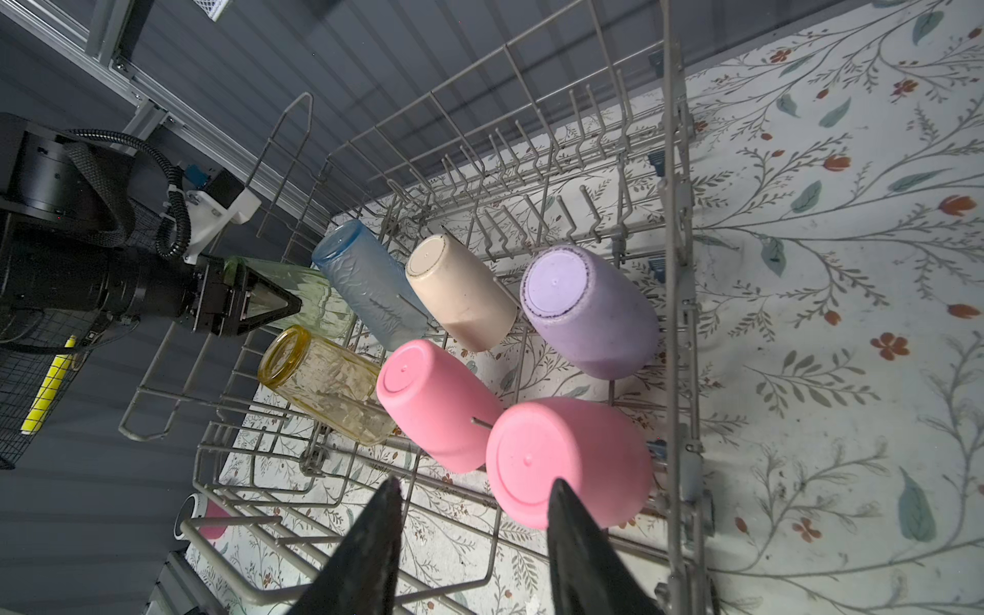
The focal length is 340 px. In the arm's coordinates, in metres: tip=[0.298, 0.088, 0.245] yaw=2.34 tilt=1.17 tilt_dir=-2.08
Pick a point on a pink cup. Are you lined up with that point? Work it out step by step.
Pink cup: at (569, 438)
Spot straight below the gripper: (647, 531)
Gap right in the picture ≈ -0.001 m
Gap up in the picture ≈ 0.033 m
Picture right, in the arm's axes = (cos(yaw), sin(yaw)) = (cos(2.34), sin(2.34)) = (-0.696, 0.718)
Picture up, in the arm's axes = (-sin(yaw), cos(yaw)) = (-0.718, -0.696)
Move = gap right × picture right + gap up × picture up = -0.001 × (-0.696, 0.718) + 0.033 × (-0.718, -0.696) = (-0.023, -0.024) m
New position = tip + move = (0.298, 0.088) + (-0.023, -0.024) = (0.275, 0.064) m
Length of the move = √((-0.023)² + (-0.024)²) = 0.033 m
Lined up (within 0.02 m)? 0.033 ≥ 0.02, so no
